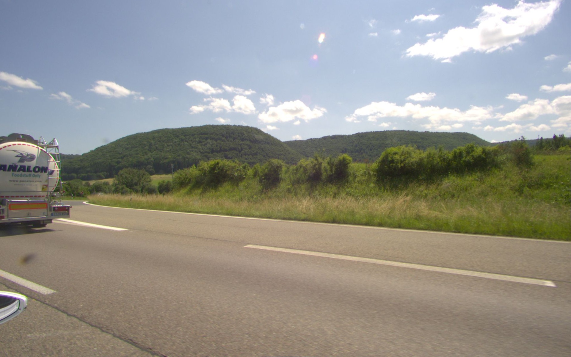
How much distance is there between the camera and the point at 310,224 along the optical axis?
12410mm

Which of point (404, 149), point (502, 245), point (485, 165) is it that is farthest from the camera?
point (404, 149)

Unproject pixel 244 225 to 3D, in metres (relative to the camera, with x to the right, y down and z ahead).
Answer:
(-1.72, 1.64, 12.10)

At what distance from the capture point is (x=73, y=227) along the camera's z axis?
11.2 meters

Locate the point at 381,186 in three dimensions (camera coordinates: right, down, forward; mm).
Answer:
(8612, 236, 26356)

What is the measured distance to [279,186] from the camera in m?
32.6

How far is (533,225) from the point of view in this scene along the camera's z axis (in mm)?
9264

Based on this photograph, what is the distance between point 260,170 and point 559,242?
2969 cm

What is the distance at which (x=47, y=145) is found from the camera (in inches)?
457

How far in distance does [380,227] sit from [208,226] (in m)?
6.81

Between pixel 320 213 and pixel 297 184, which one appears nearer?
pixel 320 213

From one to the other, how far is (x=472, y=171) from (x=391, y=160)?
6.49 meters

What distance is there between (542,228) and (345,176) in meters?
21.1

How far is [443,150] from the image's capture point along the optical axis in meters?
25.9

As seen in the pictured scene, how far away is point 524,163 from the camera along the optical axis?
76.8 feet

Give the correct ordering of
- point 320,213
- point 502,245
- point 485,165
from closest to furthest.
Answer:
point 502,245 → point 320,213 → point 485,165

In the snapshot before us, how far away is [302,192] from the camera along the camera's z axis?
97.6 feet

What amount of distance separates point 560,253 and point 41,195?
51.3ft

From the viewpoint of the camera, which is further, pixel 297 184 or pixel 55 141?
pixel 297 184

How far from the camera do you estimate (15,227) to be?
1112 cm

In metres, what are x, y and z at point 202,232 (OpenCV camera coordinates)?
(-2.81, 1.57, 9.77)

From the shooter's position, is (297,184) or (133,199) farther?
(297,184)

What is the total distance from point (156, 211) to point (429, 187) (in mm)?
21399
